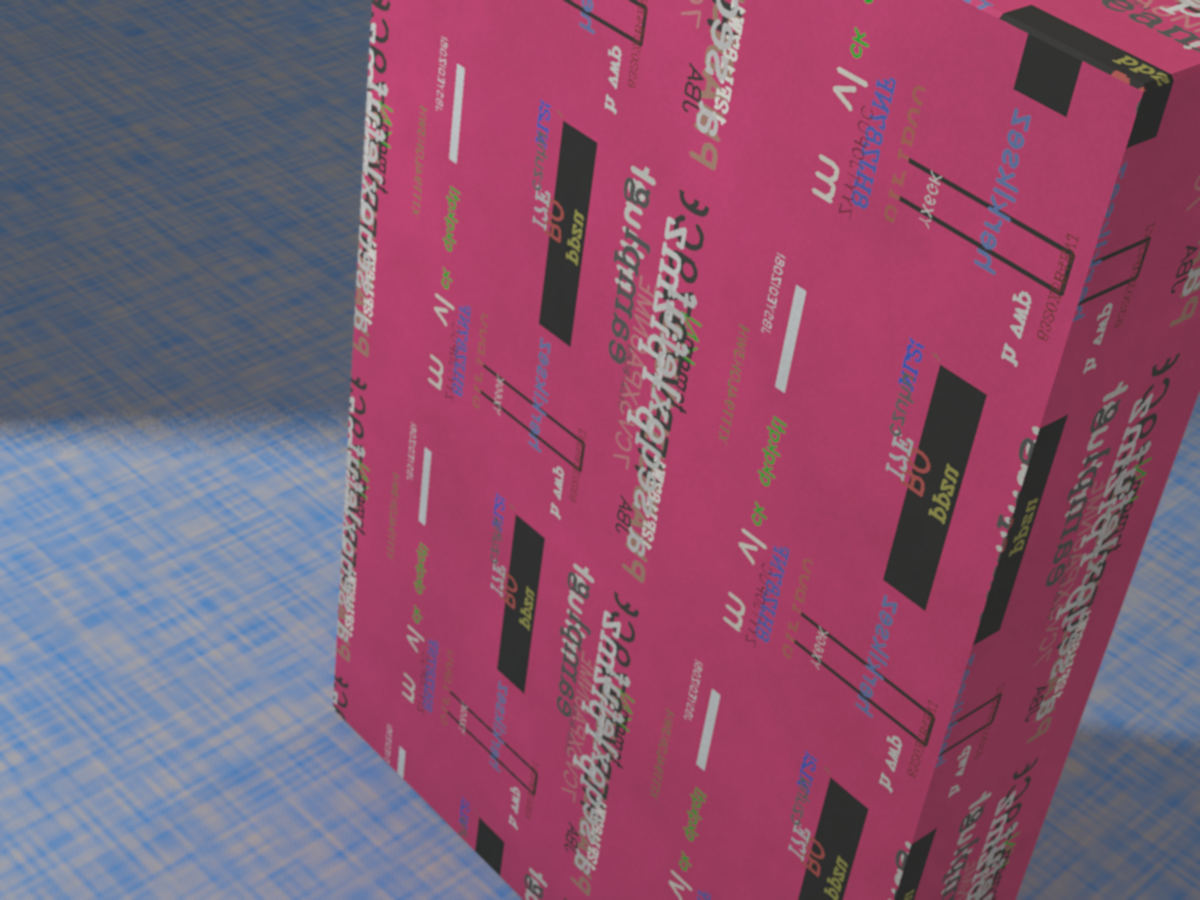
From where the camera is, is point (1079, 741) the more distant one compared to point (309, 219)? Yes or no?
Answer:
no
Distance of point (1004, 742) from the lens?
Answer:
40.4 centimetres
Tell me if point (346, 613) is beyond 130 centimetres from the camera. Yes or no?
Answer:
no
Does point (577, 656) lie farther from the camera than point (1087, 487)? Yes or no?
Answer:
yes
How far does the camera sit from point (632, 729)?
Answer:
46.1 centimetres
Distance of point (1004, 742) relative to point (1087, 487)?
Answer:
6.6 centimetres
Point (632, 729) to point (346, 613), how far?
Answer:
11.9 centimetres
